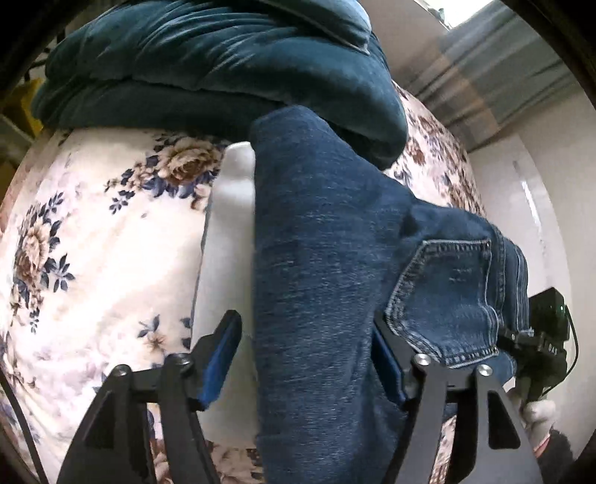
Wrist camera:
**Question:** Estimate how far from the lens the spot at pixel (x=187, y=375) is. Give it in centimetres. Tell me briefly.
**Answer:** The spot at pixel (x=187, y=375) has a depth from the camera of 6.4 centimetres.

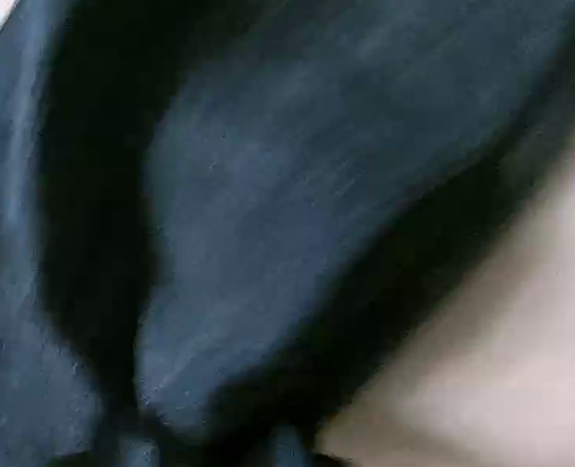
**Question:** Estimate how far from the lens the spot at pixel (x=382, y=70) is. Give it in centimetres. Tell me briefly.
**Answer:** The spot at pixel (x=382, y=70) has a depth from the camera of 8.2 centimetres.

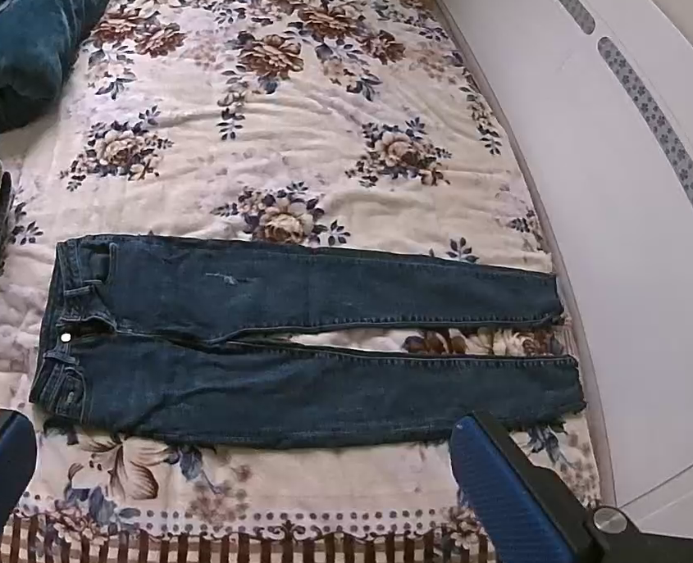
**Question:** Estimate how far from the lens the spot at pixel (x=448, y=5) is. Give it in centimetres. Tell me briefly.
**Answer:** The spot at pixel (x=448, y=5) has a depth from the camera of 127.5 centimetres.

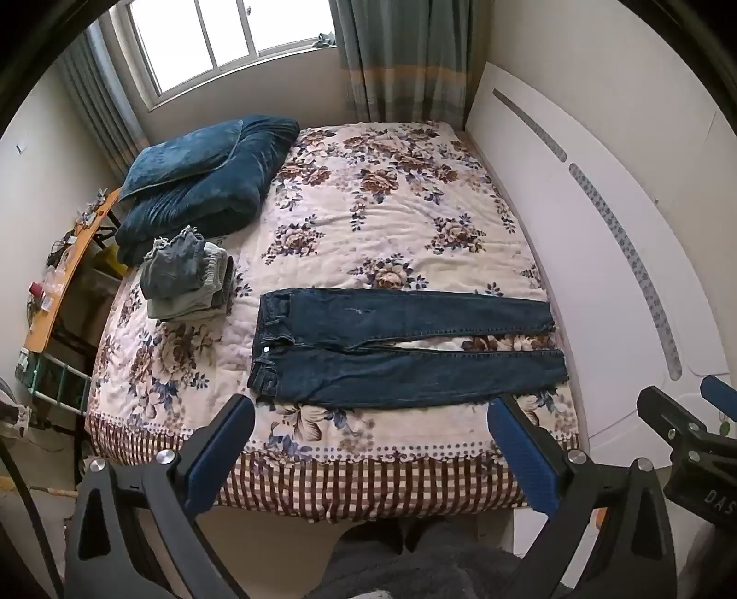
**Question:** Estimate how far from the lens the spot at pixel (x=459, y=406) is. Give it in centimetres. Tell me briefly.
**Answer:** The spot at pixel (x=459, y=406) has a depth from the camera of 57.3 centimetres.

